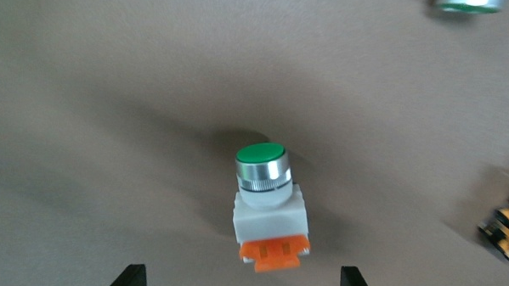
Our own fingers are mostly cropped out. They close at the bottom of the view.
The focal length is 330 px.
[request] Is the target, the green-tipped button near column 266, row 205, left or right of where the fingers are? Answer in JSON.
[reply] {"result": "right"}
